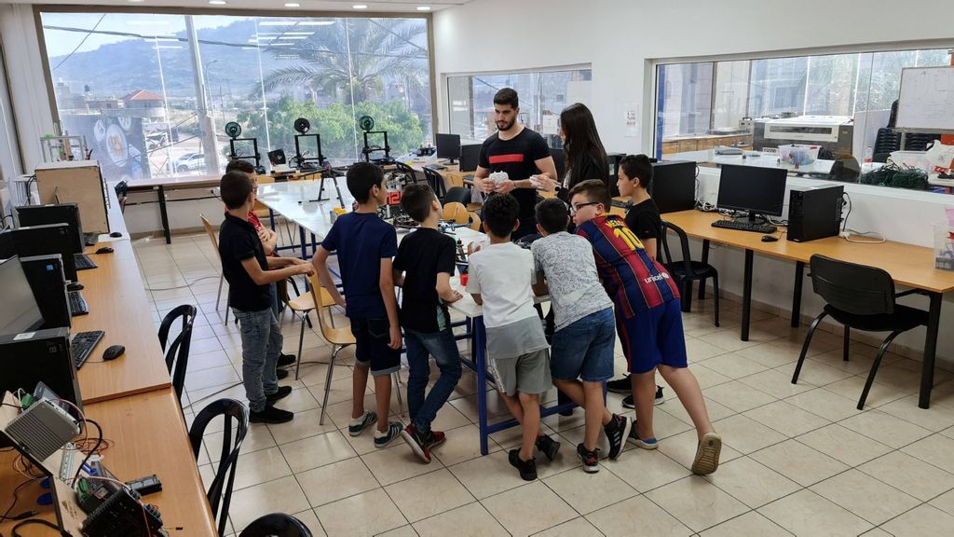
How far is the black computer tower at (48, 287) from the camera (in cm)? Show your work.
Endpoints: (39, 256), (56, 328)
Real span ≈ 31.7 cm
Span in pixels = sqrt((56 - 39)^2 + (328 - 256)^2) = 74 px
Focal length ≈ 680 px
Distance from the camera = focal length * real span / span in pixels = 680 * 31.7 / 74 = 291.3 cm
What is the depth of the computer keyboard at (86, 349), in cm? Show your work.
Endpoints: (103, 331), (76, 368)
Real span ≈ 19.4 cm
Span in pixels = sqrt((103 - 76)^2 + (368 - 331)^2) = 46 px
Distance from the camera = focal length * real span / span in pixels = 680 * 19.4 / 46 = 286.8 cm
